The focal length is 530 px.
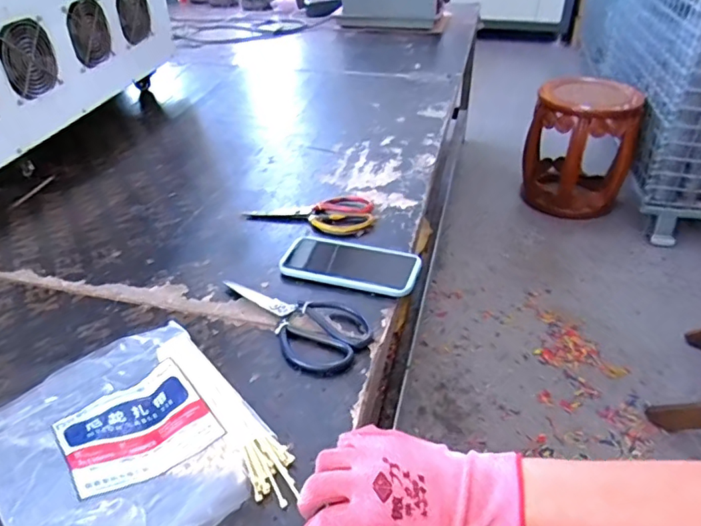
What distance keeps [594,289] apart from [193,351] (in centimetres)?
121.5

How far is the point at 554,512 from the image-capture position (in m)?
0.346

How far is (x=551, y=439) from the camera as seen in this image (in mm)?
1088

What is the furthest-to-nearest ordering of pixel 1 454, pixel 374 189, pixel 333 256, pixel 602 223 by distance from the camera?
pixel 602 223 > pixel 374 189 > pixel 333 256 > pixel 1 454

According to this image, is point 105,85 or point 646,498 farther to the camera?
point 105,85

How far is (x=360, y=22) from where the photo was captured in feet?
5.273

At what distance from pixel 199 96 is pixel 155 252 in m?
0.676

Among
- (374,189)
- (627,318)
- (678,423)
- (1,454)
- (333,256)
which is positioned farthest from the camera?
(627,318)

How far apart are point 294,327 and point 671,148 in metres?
1.343

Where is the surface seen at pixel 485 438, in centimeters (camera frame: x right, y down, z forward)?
(27.6, 36.1, 108.3)

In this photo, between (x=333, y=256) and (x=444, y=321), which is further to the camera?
(x=444, y=321)

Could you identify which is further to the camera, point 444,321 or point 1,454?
point 444,321

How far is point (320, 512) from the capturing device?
0.365 m

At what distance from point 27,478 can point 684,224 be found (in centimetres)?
169.6

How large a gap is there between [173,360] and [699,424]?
3.378ft

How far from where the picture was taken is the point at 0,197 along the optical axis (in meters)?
0.842

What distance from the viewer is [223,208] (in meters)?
0.805

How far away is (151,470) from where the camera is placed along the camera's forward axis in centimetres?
42.3

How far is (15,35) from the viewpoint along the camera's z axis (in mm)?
818

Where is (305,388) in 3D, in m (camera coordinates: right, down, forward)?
(-0.044, 0.123, 0.516)

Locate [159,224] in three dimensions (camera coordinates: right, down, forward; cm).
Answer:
(-27.9, -5.6, 76.8)

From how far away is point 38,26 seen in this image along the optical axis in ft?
2.808

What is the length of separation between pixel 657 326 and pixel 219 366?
119.2cm
